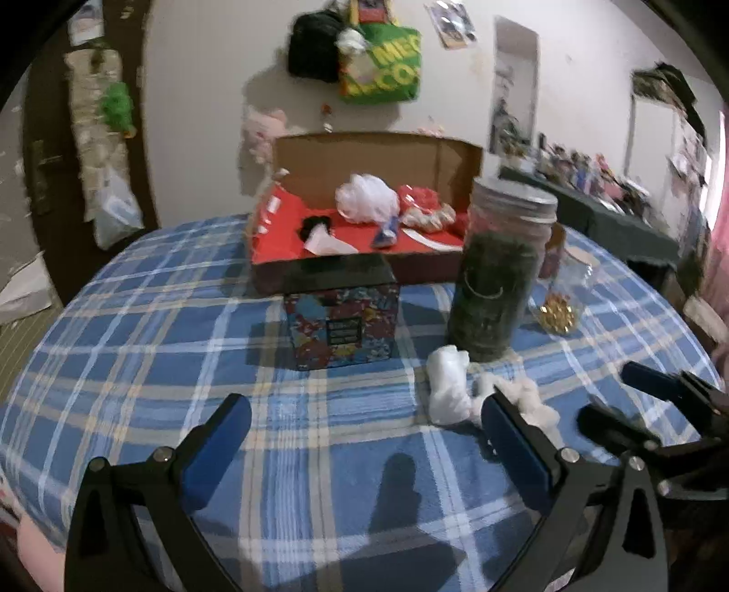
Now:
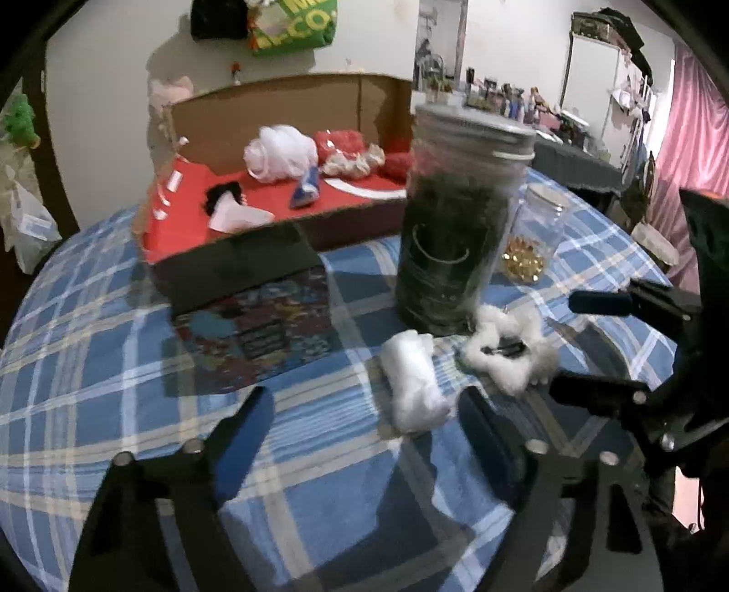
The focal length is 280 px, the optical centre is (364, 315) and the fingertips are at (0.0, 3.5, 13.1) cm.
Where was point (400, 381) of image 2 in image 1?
[437, 381]
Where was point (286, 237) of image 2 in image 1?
[373, 260]
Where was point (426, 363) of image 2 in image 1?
[459, 370]
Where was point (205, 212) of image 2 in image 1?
[299, 237]
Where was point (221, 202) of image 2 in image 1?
[315, 231]
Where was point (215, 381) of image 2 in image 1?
[296, 357]
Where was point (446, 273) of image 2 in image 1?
[485, 307]
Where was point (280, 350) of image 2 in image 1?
[353, 343]
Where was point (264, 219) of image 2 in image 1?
[350, 251]
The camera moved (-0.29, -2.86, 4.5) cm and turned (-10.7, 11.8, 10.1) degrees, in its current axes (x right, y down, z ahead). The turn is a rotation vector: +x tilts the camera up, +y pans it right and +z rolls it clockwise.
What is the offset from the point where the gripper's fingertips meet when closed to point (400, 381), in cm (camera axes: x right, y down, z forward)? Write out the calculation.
Same point in image 1: (437, 381)
Lens distortion: small
With the camera's turn undone = (437, 381) rotated by (10.7, -11.8, -10.1) degrees = (382, 318)
Shift in y = 318 - 381 = -63 px
Pixels from centre = 318 - 315 = 3 px
Depth = (focal length · move down - pixels from centre · move ahead) / shift = (280 · (-2.86) - 3 · 4.5) / (-63) = (-800.8 - 13.5) / (-63) = -814.3 / (-63) = 12.9 cm
Right of the camera = (x - centre x) · depth / focal length = (400 - 364) · 12.9 / 280 = 1.7 cm
Down from the camera = (y - centre y) · depth / focal length = (381 - 315) · 12.9 / 280 = 3.0 cm
From the fingertips = (right, down, depth) - fingertips = (1.7, 3.0, 12.9) - (0.0, 3.5, 13.1) = (1.7, -0.5, -0.2) cm
Is that point where the fingertips would close? yes
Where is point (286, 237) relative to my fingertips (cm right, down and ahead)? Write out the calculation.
Same point in image 1: (373, 260)
Lens distortion: too large to triangulate
Estimated depth ≈ 12.0 cm
Right of the camera ≈ -3.6 cm
Down from the camera ≈ -3.6 cm
From the fingertips = (right, down, depth) - fingertips = (-3.6, -3.6, 12.0) - (0.0, 3.5, 13.1) = (-3.6, -7.1, -1.1) cm
Is that point where the fingertips would close? no
